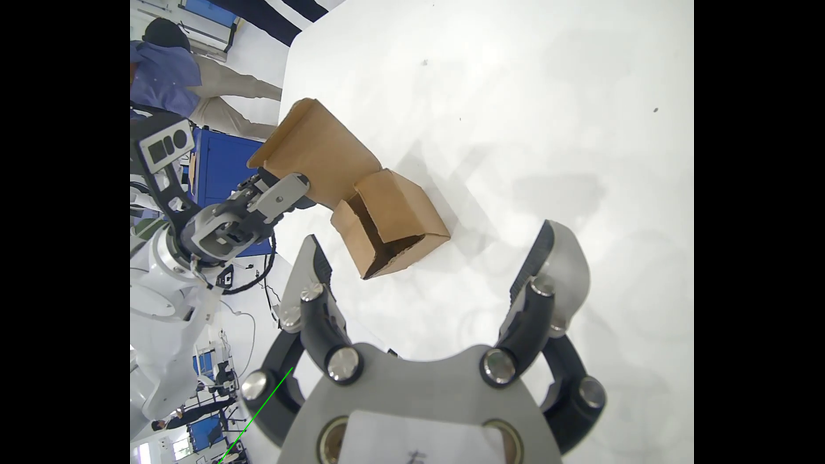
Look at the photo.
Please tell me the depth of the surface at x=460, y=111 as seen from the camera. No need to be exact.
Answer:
Around 25 centimeters
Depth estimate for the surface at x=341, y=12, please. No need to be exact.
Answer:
Around 41 centimeters
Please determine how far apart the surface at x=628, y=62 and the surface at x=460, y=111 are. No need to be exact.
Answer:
Around 15 centimeters
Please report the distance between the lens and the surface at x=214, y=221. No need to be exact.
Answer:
Around 18 centimeters
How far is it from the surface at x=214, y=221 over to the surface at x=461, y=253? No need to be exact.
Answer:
Around 25 centimeters
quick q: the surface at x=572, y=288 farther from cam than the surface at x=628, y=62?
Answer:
No
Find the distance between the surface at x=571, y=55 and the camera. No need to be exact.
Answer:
Around 19 centimeters
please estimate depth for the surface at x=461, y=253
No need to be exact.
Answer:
Around 25 centimeters
